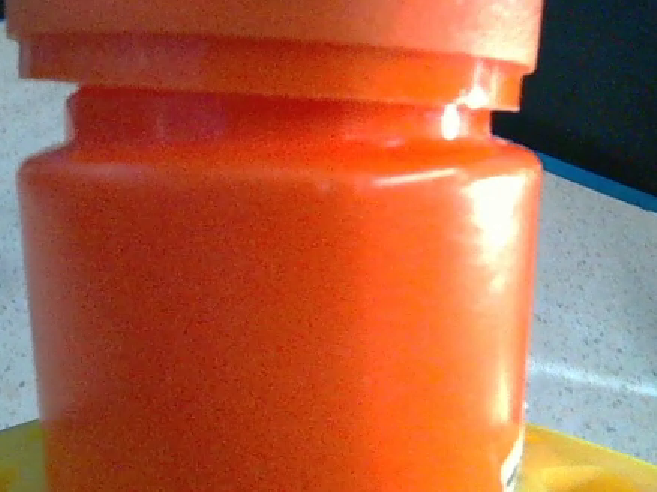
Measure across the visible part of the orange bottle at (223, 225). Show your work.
Physical span: about 4.7 cm
Endpoints: (23, 225), (536, 225)
Span in pixels = 536 - 23 = 513 px
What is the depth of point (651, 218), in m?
0.557
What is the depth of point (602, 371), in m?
0.384
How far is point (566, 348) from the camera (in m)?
0.394
